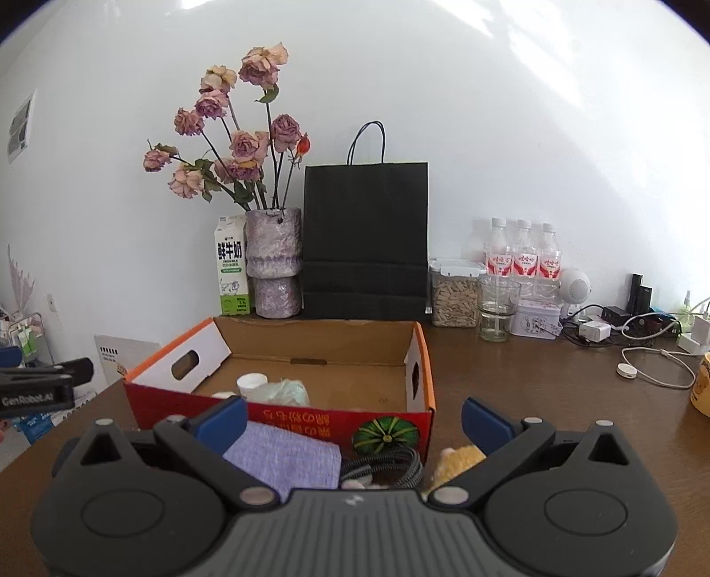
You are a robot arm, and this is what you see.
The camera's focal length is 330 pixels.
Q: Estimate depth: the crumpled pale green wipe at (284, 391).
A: 12.6 inches
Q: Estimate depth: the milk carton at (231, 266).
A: 28.5 inches
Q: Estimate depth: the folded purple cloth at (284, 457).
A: 8.5 inches
